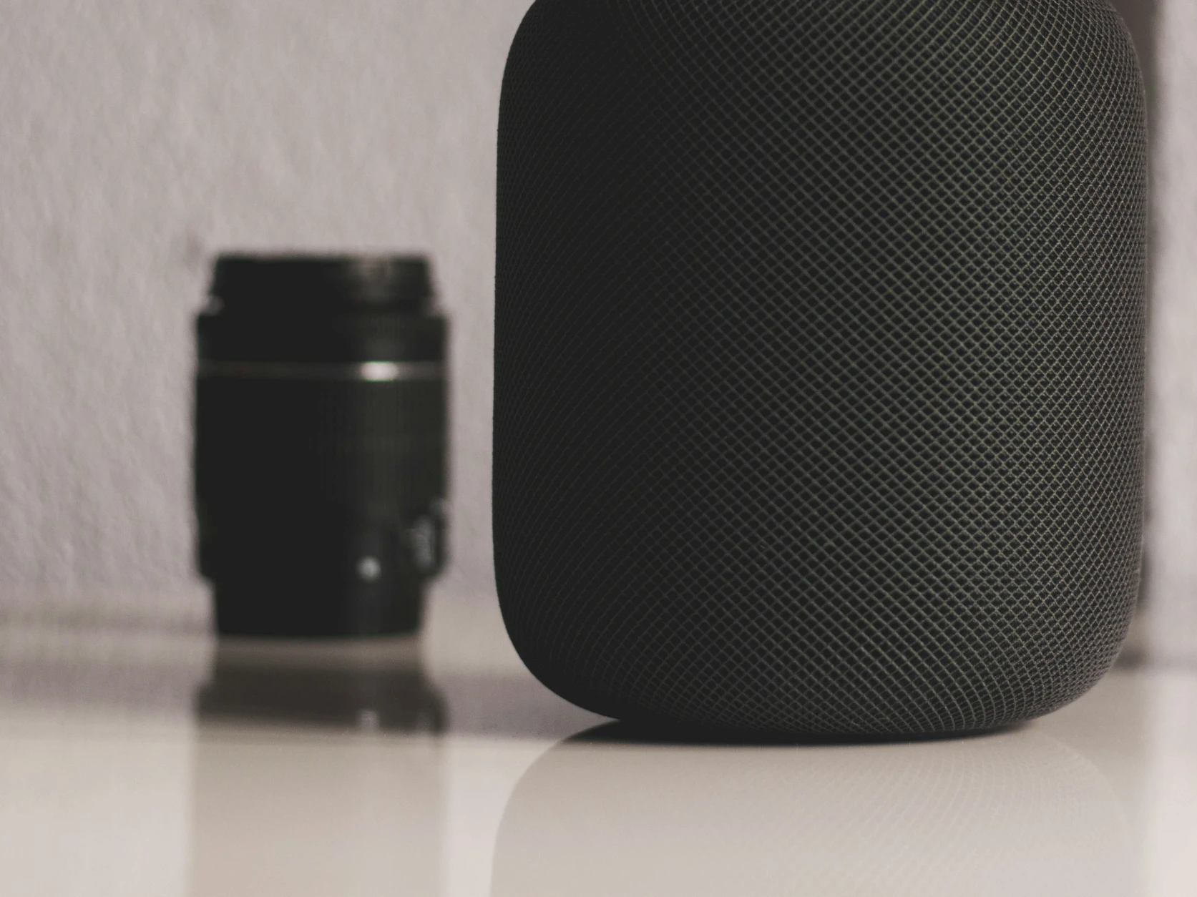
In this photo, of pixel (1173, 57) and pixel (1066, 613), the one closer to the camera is pixel (1066, 613).
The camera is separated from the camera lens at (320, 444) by 75.8 cm.
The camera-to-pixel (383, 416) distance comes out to 76.7 cm.
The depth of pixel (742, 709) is 59.0 cm.
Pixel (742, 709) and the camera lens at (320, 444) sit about 20.8 cm from each other.
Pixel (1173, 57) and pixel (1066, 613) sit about 29.9 cm from each other.
